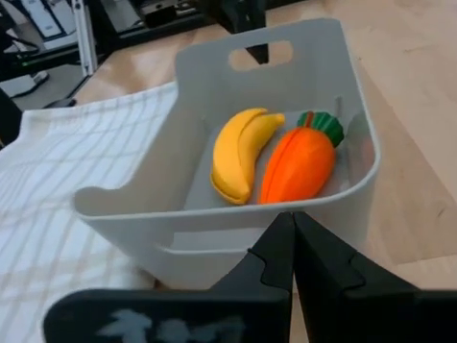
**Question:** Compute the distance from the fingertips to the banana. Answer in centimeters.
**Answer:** 14.5 centimetres

